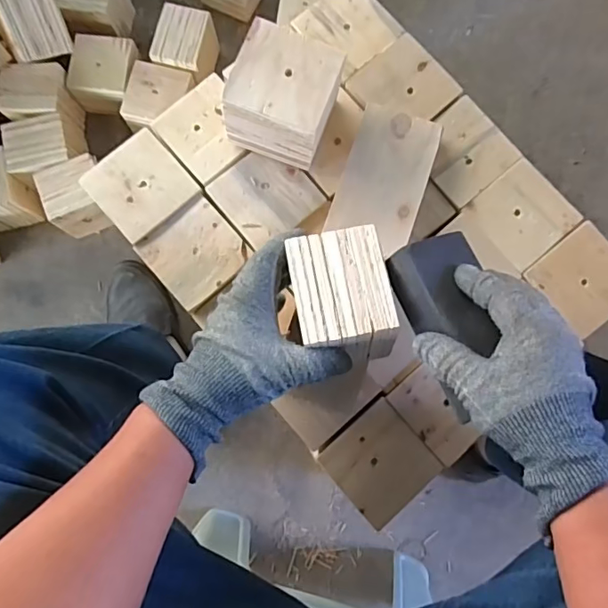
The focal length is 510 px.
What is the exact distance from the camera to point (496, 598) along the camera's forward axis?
370 millimetres

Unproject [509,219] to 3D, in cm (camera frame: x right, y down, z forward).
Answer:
(21.4, -8.8, 52.4)

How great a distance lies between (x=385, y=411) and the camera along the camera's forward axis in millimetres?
495

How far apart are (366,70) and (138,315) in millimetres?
459

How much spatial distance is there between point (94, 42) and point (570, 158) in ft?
2.62

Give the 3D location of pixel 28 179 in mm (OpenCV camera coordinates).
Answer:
(-425, -192, 804)

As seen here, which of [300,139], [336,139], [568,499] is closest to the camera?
[568,499]

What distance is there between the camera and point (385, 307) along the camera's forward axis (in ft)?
1.28

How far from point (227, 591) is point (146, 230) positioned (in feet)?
1.12

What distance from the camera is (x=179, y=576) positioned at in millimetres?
361

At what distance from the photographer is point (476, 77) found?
883 millimetres

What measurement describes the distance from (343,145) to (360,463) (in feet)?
1.07

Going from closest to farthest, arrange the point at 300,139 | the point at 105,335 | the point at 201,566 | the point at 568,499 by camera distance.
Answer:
the point at 568,499
the point at 201,566
the point at 300,139
the point at 105,335

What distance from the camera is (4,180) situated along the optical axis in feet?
2.58

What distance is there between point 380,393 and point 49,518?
0.989ft

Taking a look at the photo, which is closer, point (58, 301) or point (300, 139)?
point (300, 139)

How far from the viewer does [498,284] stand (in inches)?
14.53

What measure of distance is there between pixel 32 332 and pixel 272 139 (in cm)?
31.5

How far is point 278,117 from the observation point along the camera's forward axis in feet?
1.52

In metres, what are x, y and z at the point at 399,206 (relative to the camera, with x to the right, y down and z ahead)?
(0.096, -0.098, 0.511)

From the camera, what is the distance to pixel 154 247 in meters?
0.53

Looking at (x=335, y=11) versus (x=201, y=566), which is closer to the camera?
(x=201, y=566)

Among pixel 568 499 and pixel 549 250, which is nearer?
pixel 568 499
